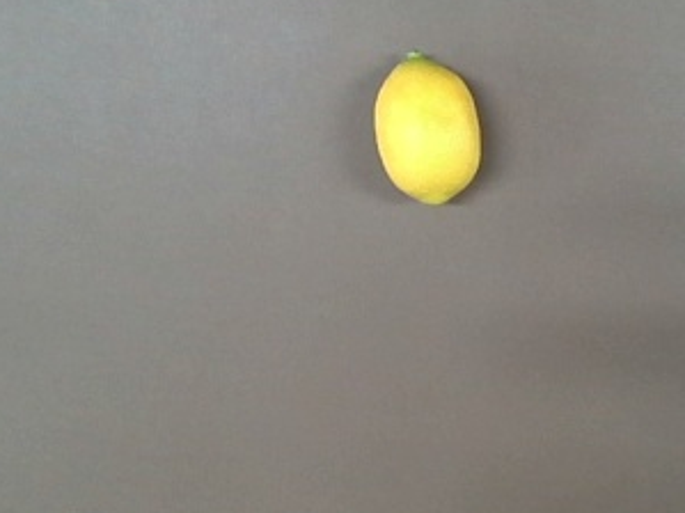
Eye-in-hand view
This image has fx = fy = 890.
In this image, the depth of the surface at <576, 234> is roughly twenty-two inches.
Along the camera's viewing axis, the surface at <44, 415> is twenty-five inches out.
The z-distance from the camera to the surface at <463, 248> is twenty-three inches.
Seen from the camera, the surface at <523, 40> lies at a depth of twenty-two inches.
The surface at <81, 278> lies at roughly twenty-four inches from the camera.
